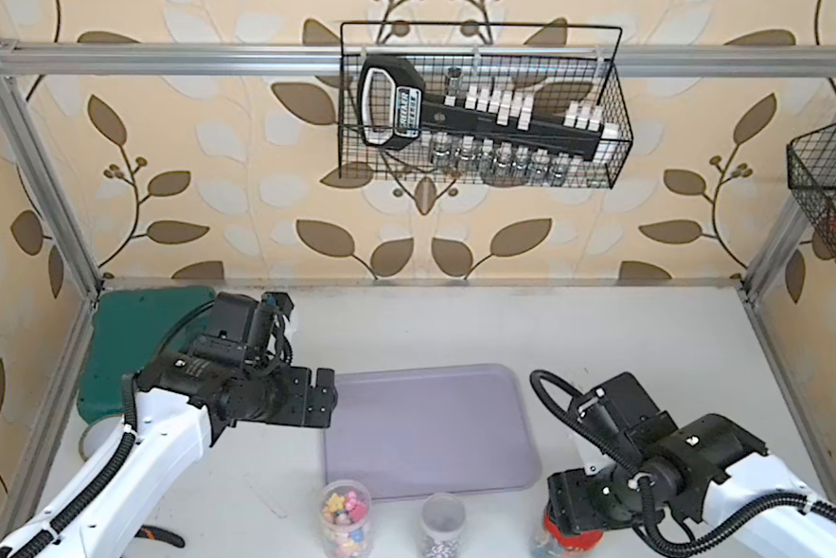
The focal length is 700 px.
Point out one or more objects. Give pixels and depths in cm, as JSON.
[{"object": "clear jar colourful candies", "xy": [346, 505], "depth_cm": 86.6}, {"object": "clear jar dark beads", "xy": [441, 521], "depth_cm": 86.5}, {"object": "black socket set rail", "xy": [474, 131], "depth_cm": 87.3}]
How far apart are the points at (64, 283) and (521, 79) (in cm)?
81.8
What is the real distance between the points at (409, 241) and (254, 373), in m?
0.571
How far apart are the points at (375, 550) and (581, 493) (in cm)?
31.1
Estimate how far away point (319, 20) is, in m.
0.908
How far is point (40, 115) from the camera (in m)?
1.020
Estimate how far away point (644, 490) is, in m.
0.570
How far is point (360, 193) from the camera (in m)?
1.125
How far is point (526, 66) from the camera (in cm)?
92.3
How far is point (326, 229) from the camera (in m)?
1.175
